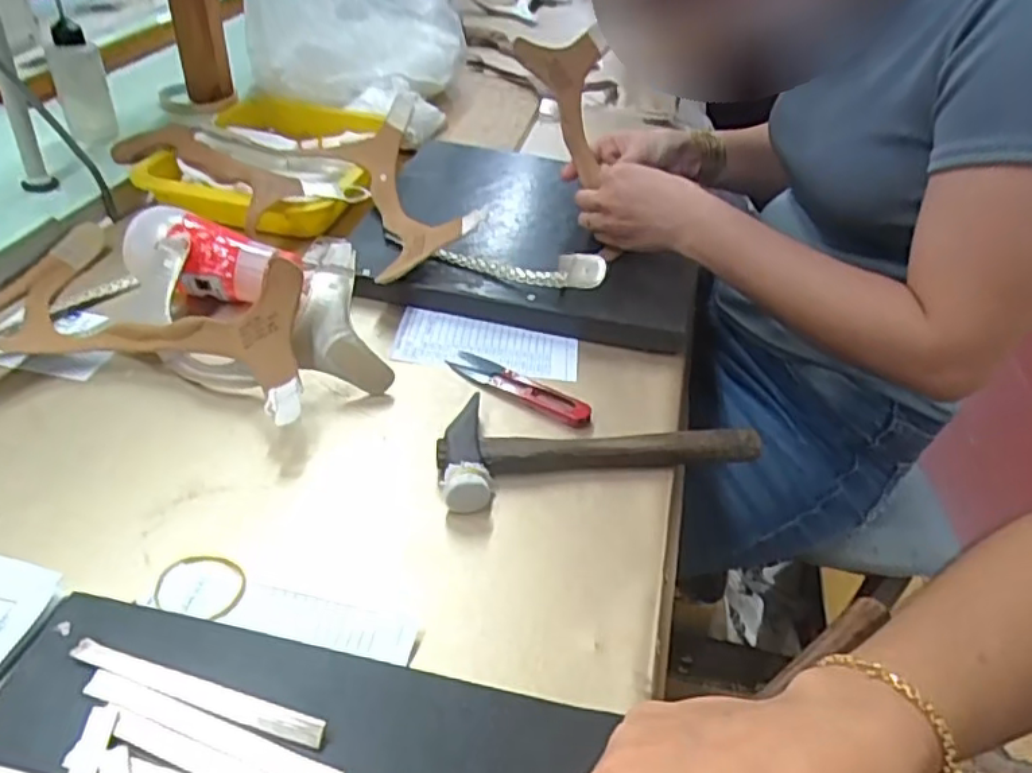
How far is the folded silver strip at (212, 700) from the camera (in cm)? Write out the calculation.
Opposite edges: (72, 649), (323, 736)
Physical size ≈ 11.7 cm
Apparent size = √((323 − 72)² + (736 − 649)²) = 266 px
Focal length ≈ 760 px
Depth = focal length × physical size / apparent size = 760 × 11.7 / 266 = 33.4 cm
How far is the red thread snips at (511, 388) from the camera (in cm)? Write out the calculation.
Opposite edges: (447, 360), (589, 424)
Physical size ≈ 11.5 cm
Apparent size = √((589 − 447)² + (424 − 360)²) = 156 px
Depth = focal length × physical size / apparent size = 760 × 11.5 / 156 = 56.0 cm
